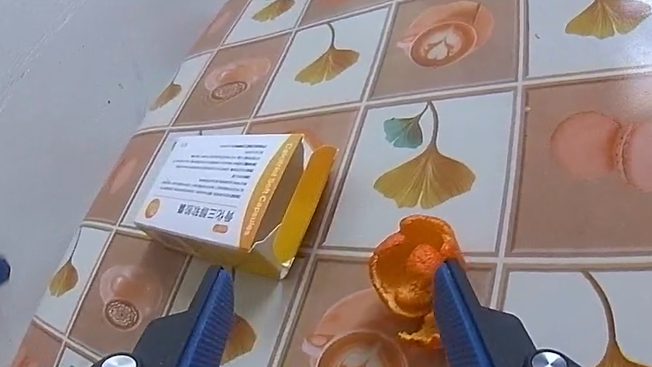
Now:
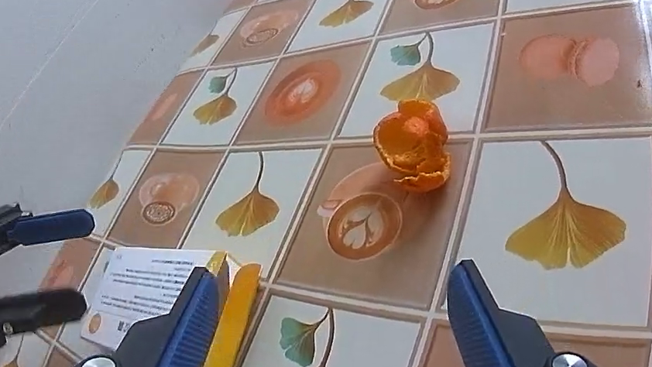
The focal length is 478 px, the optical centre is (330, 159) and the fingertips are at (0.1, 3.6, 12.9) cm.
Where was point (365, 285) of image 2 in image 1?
out of view
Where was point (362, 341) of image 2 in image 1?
out of view
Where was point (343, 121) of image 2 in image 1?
[329, 222]
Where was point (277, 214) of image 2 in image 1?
[255, 342]
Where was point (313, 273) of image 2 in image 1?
out of view
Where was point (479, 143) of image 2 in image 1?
[504, 271]
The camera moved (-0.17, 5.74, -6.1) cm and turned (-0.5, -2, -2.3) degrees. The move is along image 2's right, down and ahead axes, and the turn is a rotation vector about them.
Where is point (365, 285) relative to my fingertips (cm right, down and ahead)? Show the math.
Same point in image 1: out of view, so can't triangulate
Depth: about 23.1 cm
Right of the camera: about 1.8 cm
Down from the camera: about 6.2 cm
Offset = (right, down, depth) - fingertips = (1.8, 6.2, 23.1) - (0.1, 3.6, 12.9) = (1.7, 2.6, 10.2) cm
Would closing now pinch that exact spot? no
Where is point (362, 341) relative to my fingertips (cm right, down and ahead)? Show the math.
Same point in image 1: out of view, so can't triangulate
Depth: about 21.2 cm
Right of the camera: about 1.5 cm
Down from the camera: about 8.5 cm
Offset = (right, down, depth) - fingertips = (1.5, 8.5, 21.2) - (0.1, 3.6, 12.9) = (1.4, 4.9, 8.3) cm
Would closing now pinch that exact spot? no
